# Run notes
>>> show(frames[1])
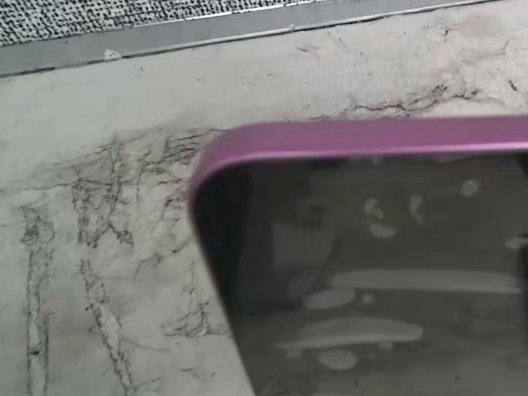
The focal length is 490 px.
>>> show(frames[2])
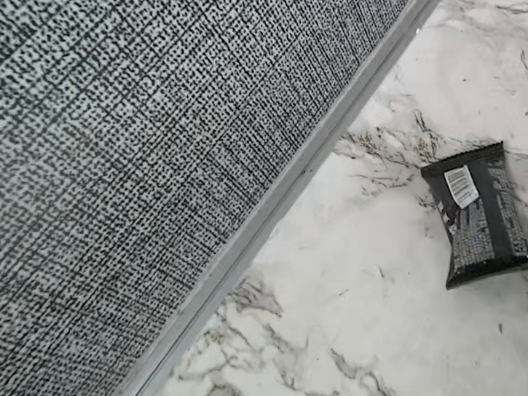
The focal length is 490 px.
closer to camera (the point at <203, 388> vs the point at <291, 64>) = The point at <203, 388>
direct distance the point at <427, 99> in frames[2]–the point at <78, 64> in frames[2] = 21.0 cm
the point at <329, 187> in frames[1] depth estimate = 7.4 cm
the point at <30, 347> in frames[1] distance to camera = 26.8 cm
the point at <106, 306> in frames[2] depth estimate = 37.7 cm
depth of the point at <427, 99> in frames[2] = 33.3 cm
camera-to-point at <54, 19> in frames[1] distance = 37.0 cm
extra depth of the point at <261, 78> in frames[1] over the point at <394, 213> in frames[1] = 22.9 cm
